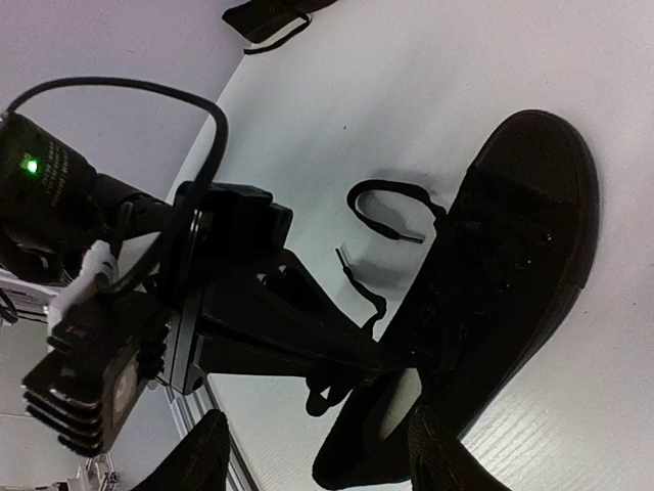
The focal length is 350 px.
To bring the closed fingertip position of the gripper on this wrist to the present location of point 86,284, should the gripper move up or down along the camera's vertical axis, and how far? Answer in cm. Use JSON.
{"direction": "up", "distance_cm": 3.9}

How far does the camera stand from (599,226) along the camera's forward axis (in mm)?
161

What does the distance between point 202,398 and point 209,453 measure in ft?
1.160

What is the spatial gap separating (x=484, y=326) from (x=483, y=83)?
0.184 metres

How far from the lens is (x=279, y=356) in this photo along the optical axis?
0.459ft

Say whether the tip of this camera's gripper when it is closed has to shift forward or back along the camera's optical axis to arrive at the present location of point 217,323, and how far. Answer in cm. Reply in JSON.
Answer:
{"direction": "forward", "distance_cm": 4.3}

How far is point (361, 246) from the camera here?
11.19 inches

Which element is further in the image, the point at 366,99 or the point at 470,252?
the point at 366,99

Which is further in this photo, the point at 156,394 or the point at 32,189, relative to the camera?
the point at 156,394

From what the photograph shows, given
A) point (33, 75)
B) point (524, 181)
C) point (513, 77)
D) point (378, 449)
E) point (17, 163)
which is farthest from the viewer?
point (33, 75)

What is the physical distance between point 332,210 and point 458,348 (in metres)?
0.187

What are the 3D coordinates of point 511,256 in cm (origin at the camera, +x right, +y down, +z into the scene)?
(9.6, 0.5, 16.0)

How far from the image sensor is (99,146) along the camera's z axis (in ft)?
1.728

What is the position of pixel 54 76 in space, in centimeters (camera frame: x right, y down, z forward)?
(-43.0, -27.6, 41.3)

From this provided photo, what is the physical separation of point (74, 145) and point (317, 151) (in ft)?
1.512

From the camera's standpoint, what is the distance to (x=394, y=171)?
276 millimetres

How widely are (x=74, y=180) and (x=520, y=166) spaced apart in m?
0.224

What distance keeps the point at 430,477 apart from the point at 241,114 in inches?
19.97

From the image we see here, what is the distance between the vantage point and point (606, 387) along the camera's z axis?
139 millimetres

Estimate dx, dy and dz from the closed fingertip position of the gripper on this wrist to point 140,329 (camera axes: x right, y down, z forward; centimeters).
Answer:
(-5.4, -2.7, -0.2)

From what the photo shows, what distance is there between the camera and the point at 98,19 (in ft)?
1.308

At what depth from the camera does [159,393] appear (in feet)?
1.556

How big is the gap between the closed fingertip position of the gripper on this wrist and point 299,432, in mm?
222

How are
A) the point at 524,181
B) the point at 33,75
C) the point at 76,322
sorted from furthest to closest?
the point at 33,75
the point at 524,181
the point at 76,322

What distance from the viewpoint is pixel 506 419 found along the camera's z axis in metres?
0.175

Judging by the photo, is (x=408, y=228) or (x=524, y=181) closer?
(x=524, y=181)

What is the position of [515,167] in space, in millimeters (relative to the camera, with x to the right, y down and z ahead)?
(103, -41, 163)
